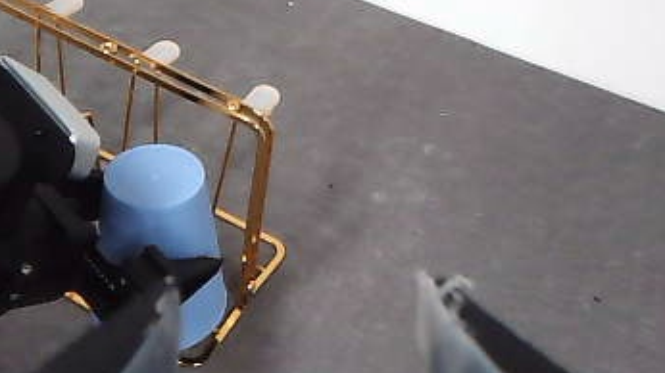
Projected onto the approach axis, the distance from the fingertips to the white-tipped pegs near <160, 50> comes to 42 cm.
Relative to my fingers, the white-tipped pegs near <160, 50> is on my left.
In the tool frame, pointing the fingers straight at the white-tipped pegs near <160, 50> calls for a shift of 10 cm to the left and 8 cm down.
